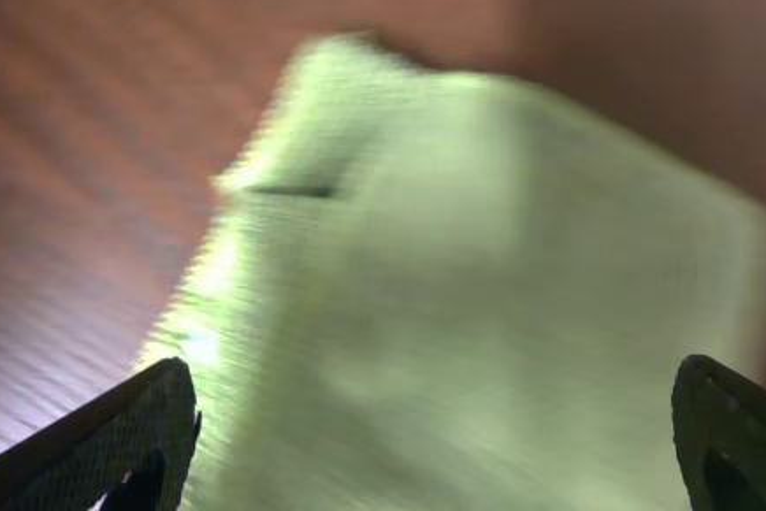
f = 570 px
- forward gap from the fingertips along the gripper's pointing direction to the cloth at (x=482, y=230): 3.3 in.
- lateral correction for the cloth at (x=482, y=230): Right.
